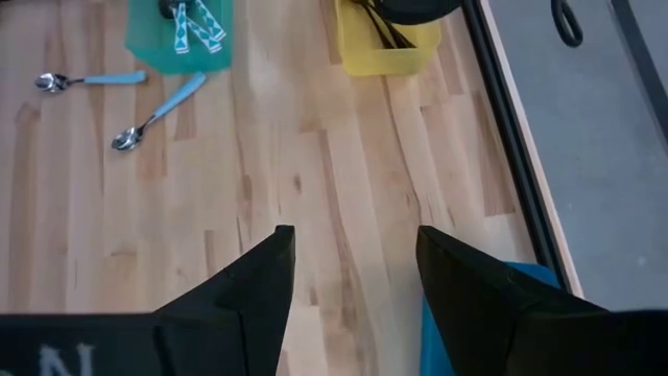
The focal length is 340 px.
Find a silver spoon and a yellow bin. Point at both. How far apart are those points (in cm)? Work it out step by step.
Silver spoon: at (126, 141), depth ≈ 45.3 cm
Yellow bin: at (370, 61), depth ≈ 44.9 cm
Gap in the image plane ≈ 34.2 cm
Depth gap = 45.3 - 44.9 = 0.4 cm
Distance = √(gap in the image plane² + depth gap²) = √(34.2² + 0.4²) = 34.2 cm
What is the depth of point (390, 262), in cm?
41.7
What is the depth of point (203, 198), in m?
0.442
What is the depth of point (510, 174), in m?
0.438
